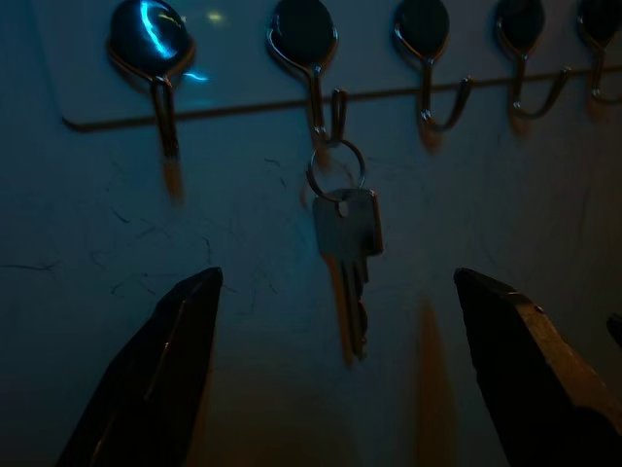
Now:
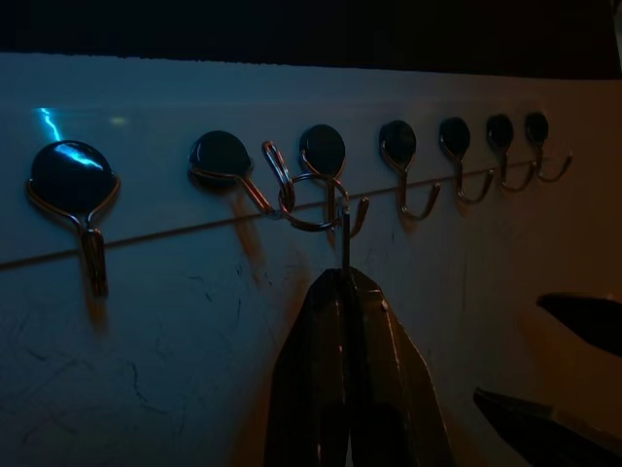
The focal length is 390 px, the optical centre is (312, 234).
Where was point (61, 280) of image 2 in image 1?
[141, 146]
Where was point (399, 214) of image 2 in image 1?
[510, 112]
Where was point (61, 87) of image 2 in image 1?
out of view
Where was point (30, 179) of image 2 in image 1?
[110, 36]
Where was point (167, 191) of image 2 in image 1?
[244, 61]
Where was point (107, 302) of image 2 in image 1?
[183, 173]
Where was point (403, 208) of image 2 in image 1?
[516, 104]
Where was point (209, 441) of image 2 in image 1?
[278, 326]
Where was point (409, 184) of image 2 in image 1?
[528, 76]
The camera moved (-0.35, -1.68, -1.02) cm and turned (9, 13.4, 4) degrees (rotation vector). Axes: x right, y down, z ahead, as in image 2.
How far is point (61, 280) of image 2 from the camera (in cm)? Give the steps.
Match in image 1: (141, 146)
Lens distortion: small
Without the rotation = (141, 146) rotated by (-9, -13.4, -4) degrees = (18, 218)
Disparity in y = 218 - 280 = -62 px
Pixels from centre = 218 - 234 = -16 px
Depth = (focal length × move down - pixels from centre × move ahead) / disparity = (390 × (-1.68) - (-16) × (-1.02)) / (-62) = (-655.2 - 16.32) / (-62) = -671.52 / (-62) = 10.8 cm
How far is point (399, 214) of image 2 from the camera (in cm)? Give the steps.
Match in image 1: (510, 112)
Lens distortion: small
Without the rotation = (510, 112) rotated by (-9, -13.4, -4) degrees = (395, 175)
Disparity in y = 175 - 214 = -39 px
Pixels from centre = 175 - 234 = -59 px
Depth = (focal length × move down - pixels from centre × move ahead) / disparity = (390 × (-1.68) - (-59) × (-1.02)) / (-39) = (-655.2 - 60.18) / (-39) = -715.38 / (-39) = 18.3 cm
